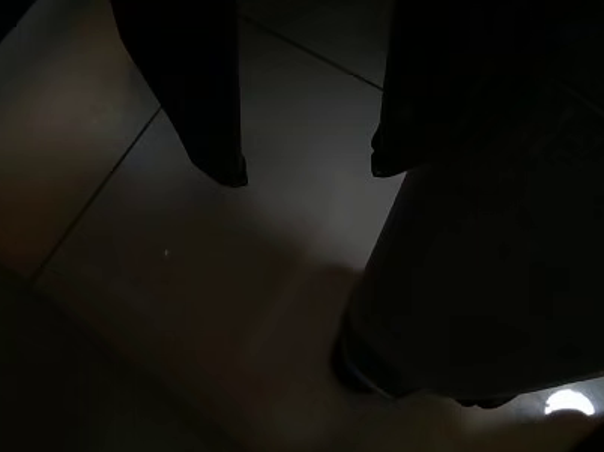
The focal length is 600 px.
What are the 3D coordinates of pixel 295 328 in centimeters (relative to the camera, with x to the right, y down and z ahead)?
(-0.8, 10.2, 59.1)

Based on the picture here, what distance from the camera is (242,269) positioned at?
2.000 feet

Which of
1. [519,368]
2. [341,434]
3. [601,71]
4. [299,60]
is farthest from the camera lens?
[299,60]

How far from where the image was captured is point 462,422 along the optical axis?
562 millimetres

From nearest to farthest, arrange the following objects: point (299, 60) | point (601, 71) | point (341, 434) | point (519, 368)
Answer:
point (601, 71) < point (519, 368) < point (341, 434) < point (299, 60)

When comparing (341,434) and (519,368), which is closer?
(519,368)

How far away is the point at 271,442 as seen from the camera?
1.838 ft

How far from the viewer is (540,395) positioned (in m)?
0.56

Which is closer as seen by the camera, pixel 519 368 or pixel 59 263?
pixel 519 368

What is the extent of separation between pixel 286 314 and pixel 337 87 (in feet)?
0.84

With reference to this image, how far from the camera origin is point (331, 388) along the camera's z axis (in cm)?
57.5

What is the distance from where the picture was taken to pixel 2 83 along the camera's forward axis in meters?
0.70

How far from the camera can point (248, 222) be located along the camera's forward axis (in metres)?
0.62

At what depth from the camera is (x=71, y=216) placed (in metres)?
0.64

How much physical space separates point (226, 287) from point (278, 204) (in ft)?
0.34

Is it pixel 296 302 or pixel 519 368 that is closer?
pixel 519 368

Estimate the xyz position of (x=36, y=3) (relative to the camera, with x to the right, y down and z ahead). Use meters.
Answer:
(-0.334, -0.280, 0.731)

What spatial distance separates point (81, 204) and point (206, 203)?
0.14 meters

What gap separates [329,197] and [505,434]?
0.28m

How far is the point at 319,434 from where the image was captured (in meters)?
0.56

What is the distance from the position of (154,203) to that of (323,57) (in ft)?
0.81

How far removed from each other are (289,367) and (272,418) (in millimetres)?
52

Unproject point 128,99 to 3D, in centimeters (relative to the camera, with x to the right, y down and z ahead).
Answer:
(-19.9, -14.4, 67.2)
